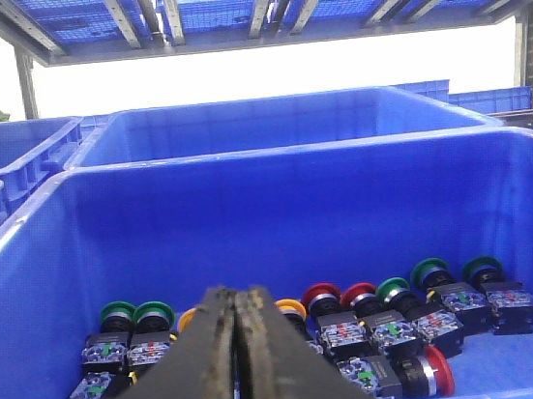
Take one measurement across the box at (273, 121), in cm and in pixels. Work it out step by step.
Actual size ~ 43.7 cm
Edges: (88, 140), (445, 105)
Apparent size = sqrt((445 - 88)**2 + (140 - 105)**2) = 359 px
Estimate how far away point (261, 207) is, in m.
0.44
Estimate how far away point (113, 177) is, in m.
0.42
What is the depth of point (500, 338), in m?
0.41
